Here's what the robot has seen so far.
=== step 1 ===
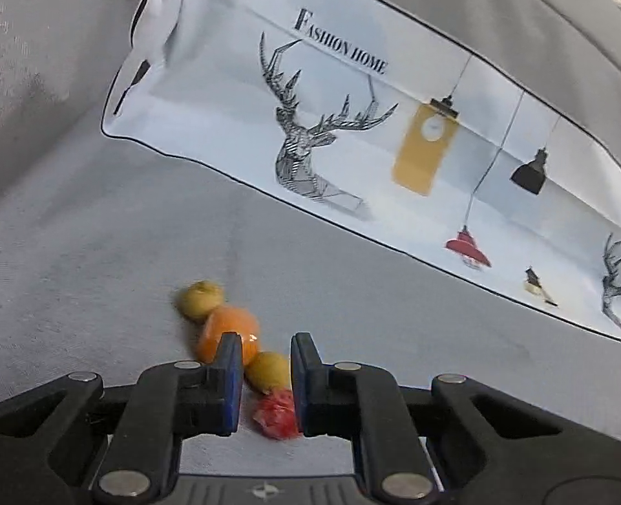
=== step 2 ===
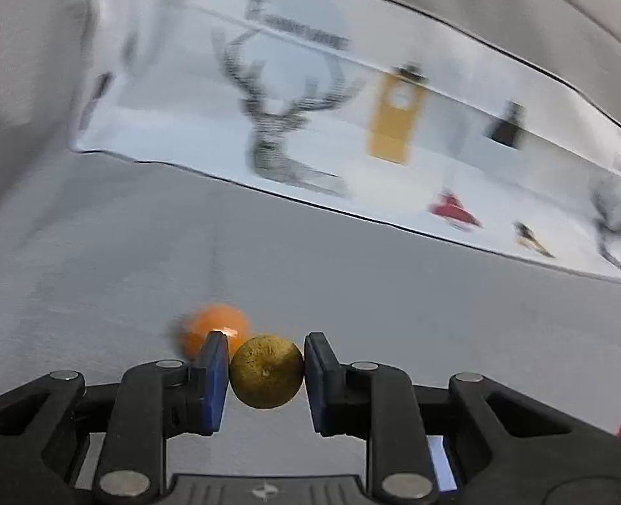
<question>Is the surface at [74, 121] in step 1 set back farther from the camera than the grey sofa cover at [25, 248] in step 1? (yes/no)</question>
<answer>yes</answer>
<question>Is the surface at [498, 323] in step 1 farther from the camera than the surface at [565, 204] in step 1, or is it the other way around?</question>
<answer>surface at [565, 204] in step 1</answer>
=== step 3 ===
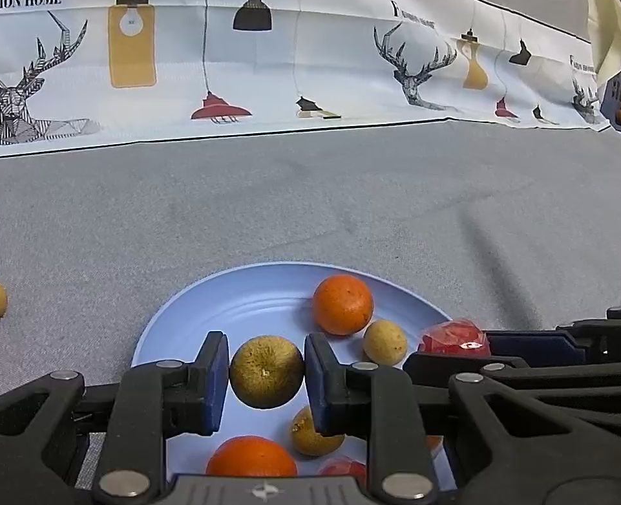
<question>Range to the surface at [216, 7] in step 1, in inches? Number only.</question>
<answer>18.4</answer>
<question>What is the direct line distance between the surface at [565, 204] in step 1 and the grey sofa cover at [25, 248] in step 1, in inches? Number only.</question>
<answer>27.3</answer>
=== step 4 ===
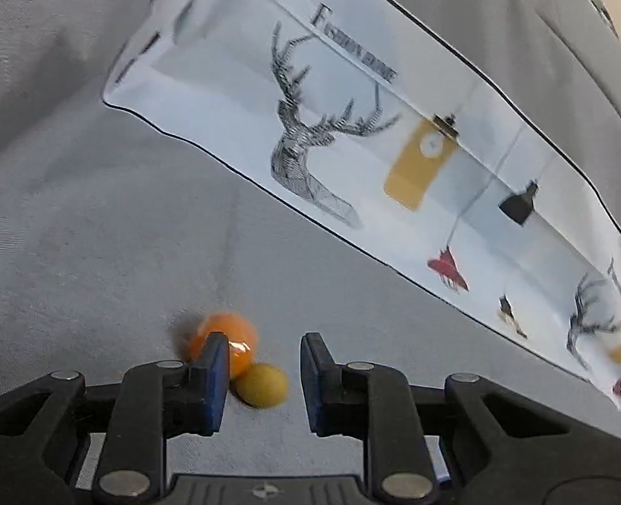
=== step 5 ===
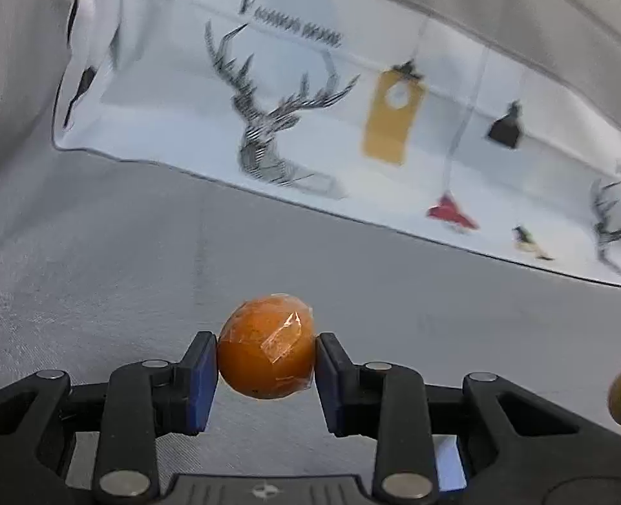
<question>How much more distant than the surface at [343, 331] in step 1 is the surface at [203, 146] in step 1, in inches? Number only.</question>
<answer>4.1</answer>
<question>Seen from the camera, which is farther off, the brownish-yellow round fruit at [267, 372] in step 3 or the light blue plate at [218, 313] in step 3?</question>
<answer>light blue plate</answer>
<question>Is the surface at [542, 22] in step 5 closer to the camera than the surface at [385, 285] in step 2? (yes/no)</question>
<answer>no</answer>
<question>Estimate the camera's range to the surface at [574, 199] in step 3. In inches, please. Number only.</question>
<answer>23.3</answer>
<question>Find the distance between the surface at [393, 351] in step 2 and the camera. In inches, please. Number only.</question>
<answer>14.5</answer>
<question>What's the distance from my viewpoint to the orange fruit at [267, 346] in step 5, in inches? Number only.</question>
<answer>5.6</answer>
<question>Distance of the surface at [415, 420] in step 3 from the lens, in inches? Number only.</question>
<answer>3.3</answer>
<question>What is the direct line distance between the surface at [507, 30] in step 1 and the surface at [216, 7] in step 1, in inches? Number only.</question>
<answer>14.7</answer>
